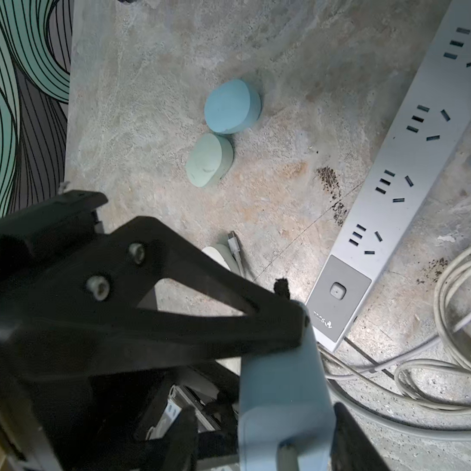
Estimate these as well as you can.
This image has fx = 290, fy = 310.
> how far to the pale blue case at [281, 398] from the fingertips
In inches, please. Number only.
0.8
